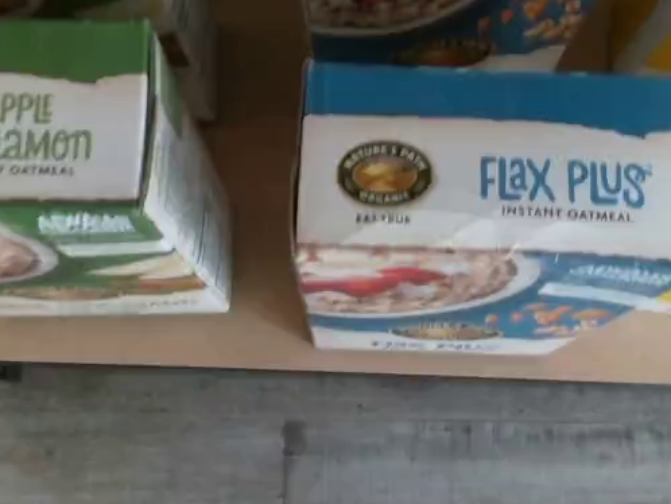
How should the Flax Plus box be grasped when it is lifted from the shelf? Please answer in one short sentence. Grip it gently by two opposite sides so that the cardboard is not crushed.
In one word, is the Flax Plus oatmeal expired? Indeterminable.
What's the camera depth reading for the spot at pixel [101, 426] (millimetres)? 517
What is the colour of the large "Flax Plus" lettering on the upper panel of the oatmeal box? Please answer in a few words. Blue.
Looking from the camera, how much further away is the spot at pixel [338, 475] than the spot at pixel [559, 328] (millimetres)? 164
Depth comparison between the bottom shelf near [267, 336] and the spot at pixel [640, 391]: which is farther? spot at pixel [640, 391]
